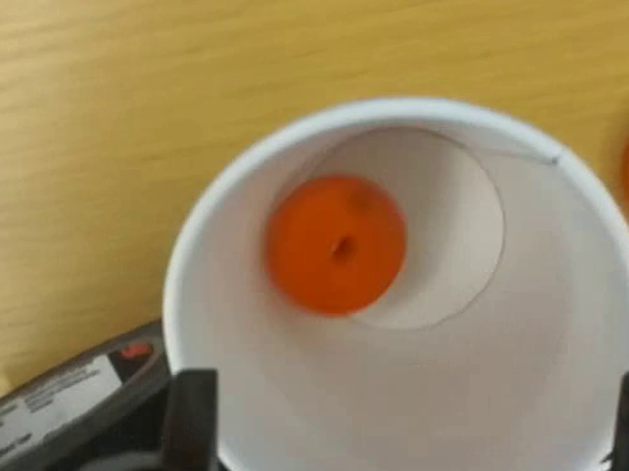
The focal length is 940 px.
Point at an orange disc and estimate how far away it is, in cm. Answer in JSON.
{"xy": [322, 270], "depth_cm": 24.7}
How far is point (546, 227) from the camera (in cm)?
22.1
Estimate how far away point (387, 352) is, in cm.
26.4
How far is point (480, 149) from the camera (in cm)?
25.2
